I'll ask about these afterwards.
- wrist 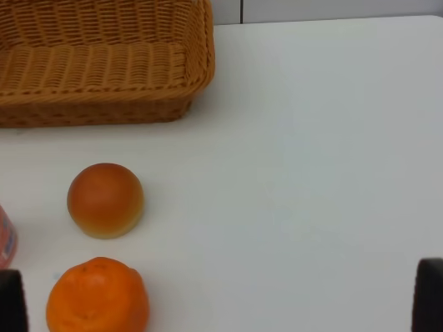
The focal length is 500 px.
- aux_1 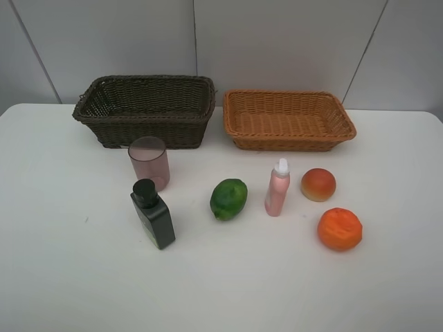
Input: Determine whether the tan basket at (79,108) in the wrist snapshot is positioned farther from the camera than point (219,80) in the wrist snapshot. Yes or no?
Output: no
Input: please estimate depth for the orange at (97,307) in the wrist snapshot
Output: 34.2 centimetres
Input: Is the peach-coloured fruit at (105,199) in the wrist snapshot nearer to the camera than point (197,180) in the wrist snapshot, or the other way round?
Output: the peach-coloured fruit at (105,199) in the wrist snapshot
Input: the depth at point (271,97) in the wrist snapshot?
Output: 57.0 centimetres
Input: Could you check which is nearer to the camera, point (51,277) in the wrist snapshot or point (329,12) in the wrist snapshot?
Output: point (51,277) in the wrist snapshot
